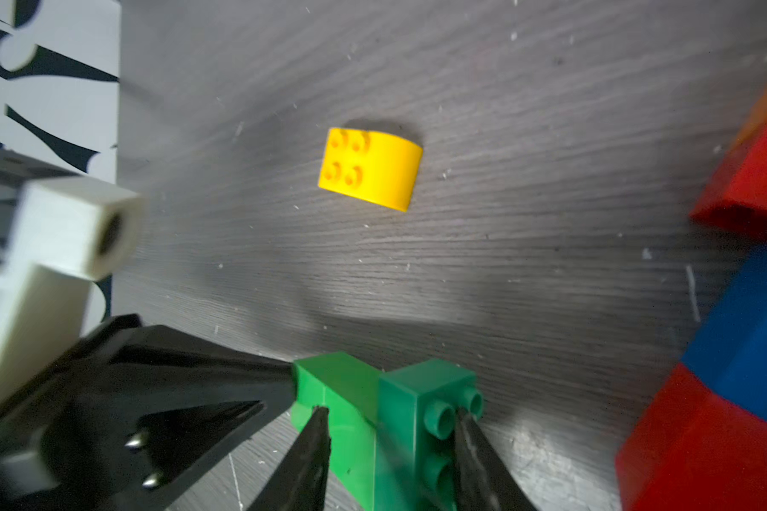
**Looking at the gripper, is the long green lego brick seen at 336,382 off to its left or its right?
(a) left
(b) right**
a

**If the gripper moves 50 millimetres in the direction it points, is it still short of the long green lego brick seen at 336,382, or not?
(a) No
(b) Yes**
a

